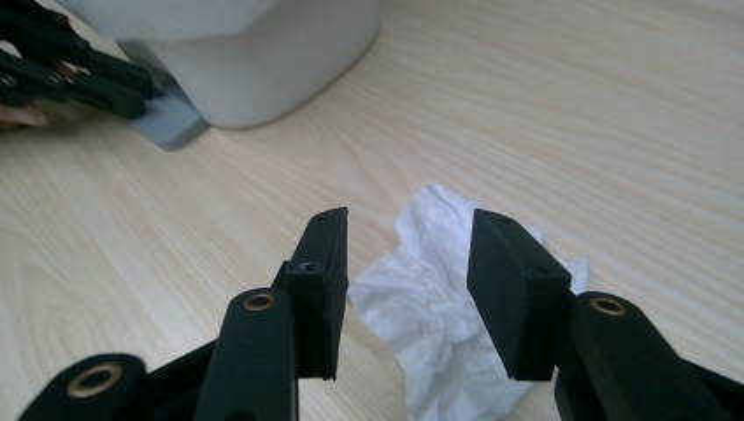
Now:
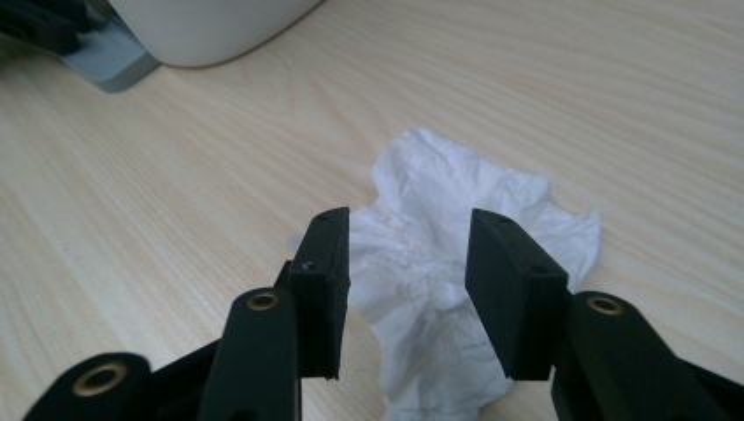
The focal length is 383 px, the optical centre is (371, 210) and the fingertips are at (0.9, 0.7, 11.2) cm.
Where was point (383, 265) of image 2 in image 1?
[406, 304]
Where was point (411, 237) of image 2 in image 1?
[429, 280]
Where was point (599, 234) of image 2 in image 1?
[586, 277]
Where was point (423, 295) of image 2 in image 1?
[440, 329]
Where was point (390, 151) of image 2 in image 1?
[410, 205]
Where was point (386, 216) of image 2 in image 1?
[408, 261]
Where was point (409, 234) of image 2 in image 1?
[427, 277]
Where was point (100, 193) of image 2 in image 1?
[165, 239]
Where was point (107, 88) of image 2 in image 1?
[167, 147]
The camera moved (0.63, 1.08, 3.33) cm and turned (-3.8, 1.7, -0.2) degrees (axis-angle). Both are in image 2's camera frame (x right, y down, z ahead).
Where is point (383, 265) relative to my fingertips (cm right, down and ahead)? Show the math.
In image 1: (406, 304)
Lens distortion: small, but there's too little parallax to triangulate reliably
Depth ≈ 14.5 cm
Right of the camera = (x - centre x) · depth / focal length = (383 - 371) · 14.5 / 383 = 0.5 cm
Down from the camera = (y - centre y) · depth / focal length = (265 - 210) · 14.5 / 383 = 2.1 cm
Offset = (right, down, depth) - fingertips = (0.5, 2.1, 14.5) - (0.9, 0.7, 11.2) = (-0.4, 1.4, 3.3) cm
Between the fingers? no
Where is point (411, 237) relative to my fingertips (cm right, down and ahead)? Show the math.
In image 1: (429, 280)
Lens distortion: small
With the camera's turn undone = (429, 280) rotated by (3.8, -1.7, 0.2) degrees = (417, 254)
Parallax in y = 254 - 237 = 17 px
Pixels from centre = 254 - 210 = 44 px
Depth = (focal length · move down - pixels from centre · move ahead) / parallax = (383 · 1.08 - 44 · 3.33) / 17 = (413.64 - 146.52) / 17 = 267.12 / 17 = 15.7 cm
Right of the camera = (x - centre x) · depth / focal length = (411 - 371) · 15.7 / 383 = 1.6 cm
Down from the camera = (y - centre y) · depth / focal length = (237 - 210) · 15.7 / 383 = 1.1 cm
Offset = (right, down, depth) - fingertips = (1.6, 1.1, 15.7) - (0.9, 0.7, 11.2) = (0.7, 0.4, 4.5) cm
Between the fingers? no
